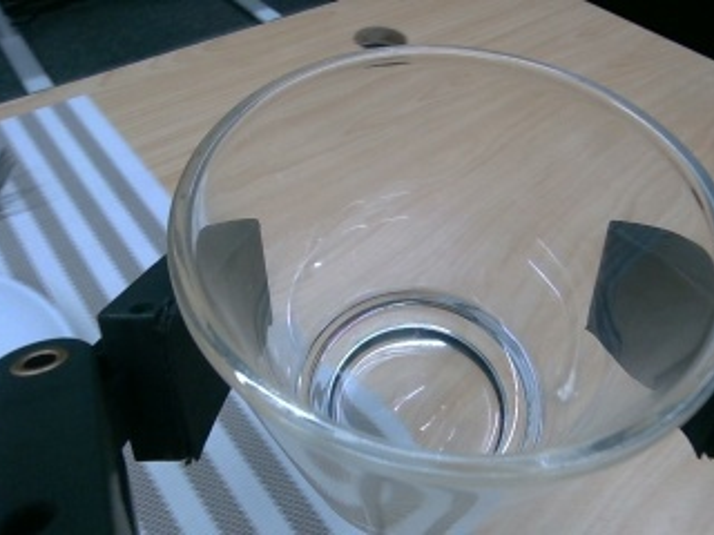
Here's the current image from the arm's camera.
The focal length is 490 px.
The z-distance from the camera to pixel [186, 429] is 8.4 cm.
The image puts pixel [679, 304] at a depth of 8.0 cm.
The camera's distance to pixel [431, 299] comes out to 15.8 cm.
